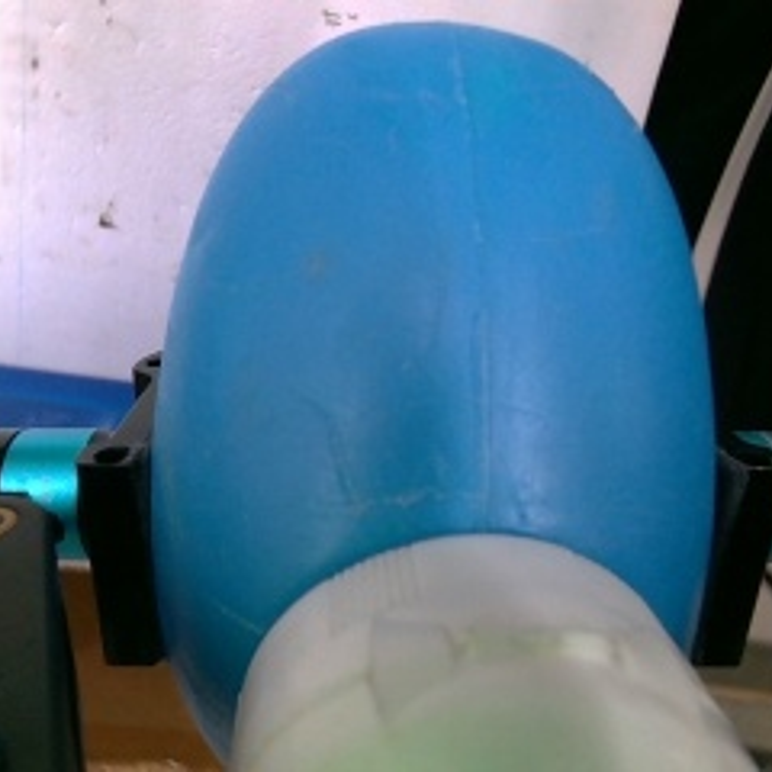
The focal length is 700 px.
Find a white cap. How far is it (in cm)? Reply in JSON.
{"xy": [471, 654], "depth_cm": 5.5}
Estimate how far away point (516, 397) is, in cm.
7.1
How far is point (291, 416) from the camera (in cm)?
7.2
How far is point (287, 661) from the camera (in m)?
0.060
